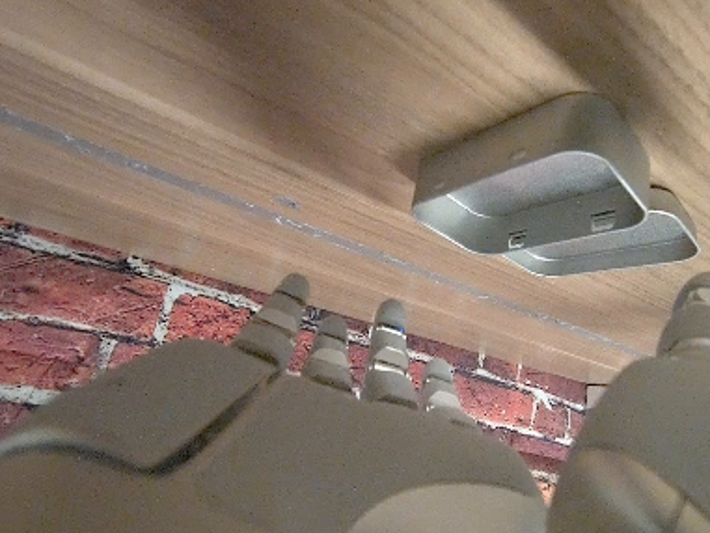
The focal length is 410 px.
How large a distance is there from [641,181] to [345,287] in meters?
0.34

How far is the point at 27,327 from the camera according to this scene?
48.5 centimetres

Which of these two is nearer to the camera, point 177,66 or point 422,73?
point 422,73

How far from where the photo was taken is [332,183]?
237mm

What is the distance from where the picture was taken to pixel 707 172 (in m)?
0.14

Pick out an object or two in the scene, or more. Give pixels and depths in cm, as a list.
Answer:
- tin (554, 183): 17.6 cm

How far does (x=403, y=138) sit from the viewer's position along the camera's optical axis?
0.592 ft

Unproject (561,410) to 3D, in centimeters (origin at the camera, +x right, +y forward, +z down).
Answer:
(40.0, 71.6, 25.9)

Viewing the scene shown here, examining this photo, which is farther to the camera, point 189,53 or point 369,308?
point 369,308

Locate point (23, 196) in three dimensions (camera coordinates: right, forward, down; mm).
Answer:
(-248, 403, -46)

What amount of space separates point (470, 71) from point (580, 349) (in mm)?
450

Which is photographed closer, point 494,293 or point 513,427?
point 494,293

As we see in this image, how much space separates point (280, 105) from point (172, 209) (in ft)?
0.60

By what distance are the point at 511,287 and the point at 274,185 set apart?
190 mm

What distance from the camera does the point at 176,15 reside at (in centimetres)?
15.9

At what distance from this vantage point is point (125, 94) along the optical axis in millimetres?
213

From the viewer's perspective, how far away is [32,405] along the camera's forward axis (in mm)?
477

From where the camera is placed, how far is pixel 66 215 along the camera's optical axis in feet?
1.38
